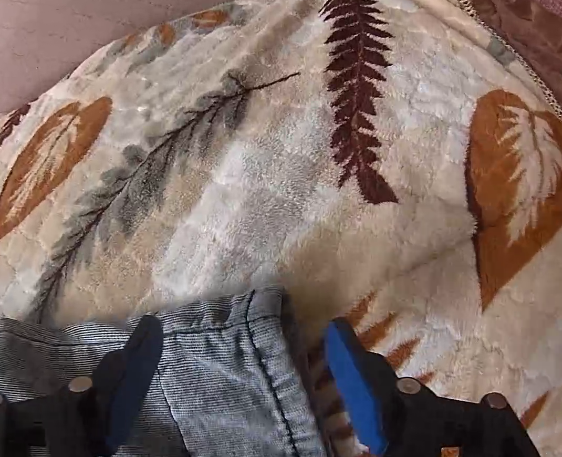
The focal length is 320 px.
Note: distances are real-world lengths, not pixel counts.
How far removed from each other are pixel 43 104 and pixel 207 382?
338 millimetres

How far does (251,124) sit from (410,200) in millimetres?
104

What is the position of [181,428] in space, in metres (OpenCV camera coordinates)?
(-0.045, 0.096, 0.128)

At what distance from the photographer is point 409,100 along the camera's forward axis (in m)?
0.188

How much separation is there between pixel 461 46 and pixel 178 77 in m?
0.233

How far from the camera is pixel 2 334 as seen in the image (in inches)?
5.24

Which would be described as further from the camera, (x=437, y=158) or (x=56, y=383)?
(x=437, y=158)

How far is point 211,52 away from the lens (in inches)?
9.28

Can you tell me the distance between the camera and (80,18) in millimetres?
242

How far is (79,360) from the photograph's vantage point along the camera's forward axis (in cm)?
13.9

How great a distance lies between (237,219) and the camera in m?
0.169

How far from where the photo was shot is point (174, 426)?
12.9 cm

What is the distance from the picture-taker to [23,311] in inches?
6.72

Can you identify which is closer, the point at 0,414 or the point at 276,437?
the point at 0,414

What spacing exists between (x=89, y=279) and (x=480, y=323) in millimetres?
223

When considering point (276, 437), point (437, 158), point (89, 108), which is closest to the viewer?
point (276, 437)

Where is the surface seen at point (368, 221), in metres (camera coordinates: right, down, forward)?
(0.045, -0.003, 0.162)

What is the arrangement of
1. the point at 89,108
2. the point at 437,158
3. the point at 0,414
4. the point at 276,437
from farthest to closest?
the point at 89,108 > the point at 437,158 > the point at 276,437 > the point at 0,414

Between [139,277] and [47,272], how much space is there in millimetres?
82

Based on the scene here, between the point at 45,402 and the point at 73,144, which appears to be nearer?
the point at 45,402

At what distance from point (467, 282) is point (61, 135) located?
322 millimetres

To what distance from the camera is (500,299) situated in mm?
139

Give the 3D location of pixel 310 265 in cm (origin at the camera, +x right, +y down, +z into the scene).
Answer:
(1.4, 1.8, 15.8)
